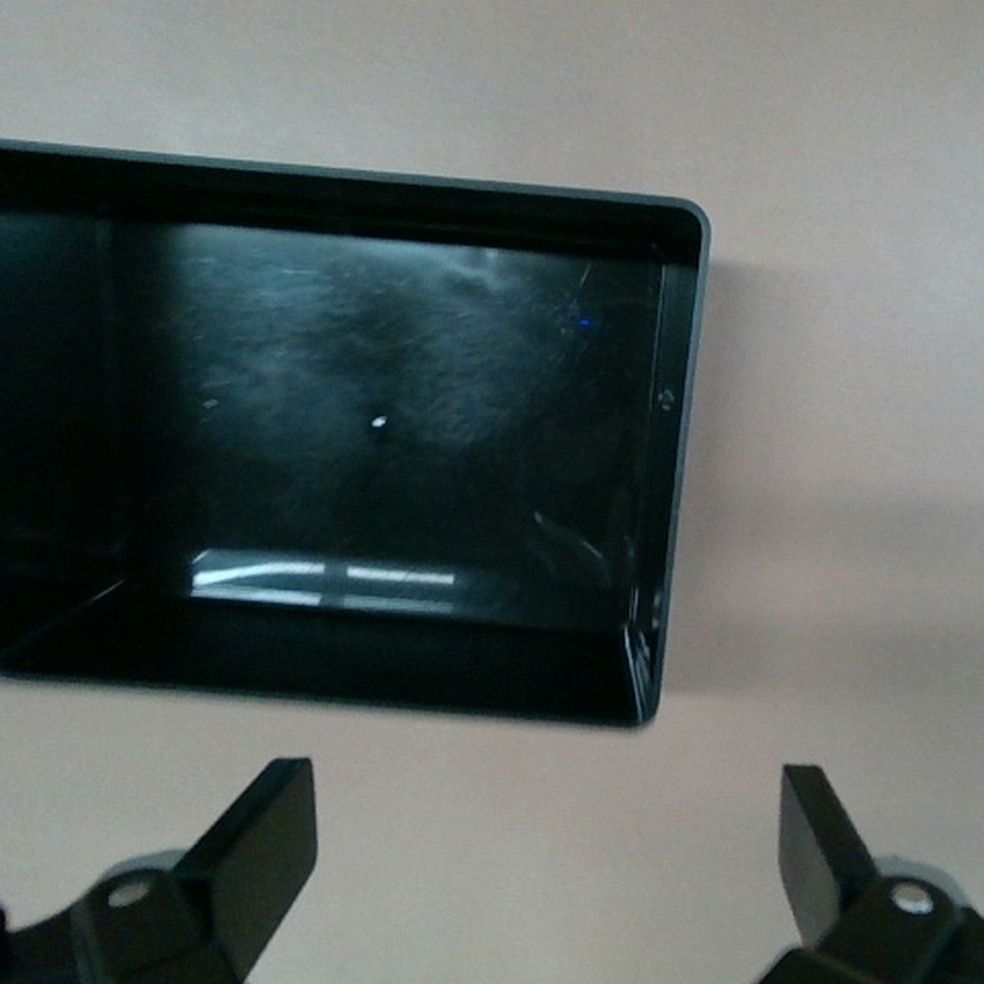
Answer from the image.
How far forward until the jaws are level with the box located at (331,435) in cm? approx. 30.0 cm
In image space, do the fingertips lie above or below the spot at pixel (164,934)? above
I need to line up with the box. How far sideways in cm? 14.5 cm to the left
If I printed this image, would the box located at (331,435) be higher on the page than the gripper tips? yes
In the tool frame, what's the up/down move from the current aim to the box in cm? 6.0 cm up
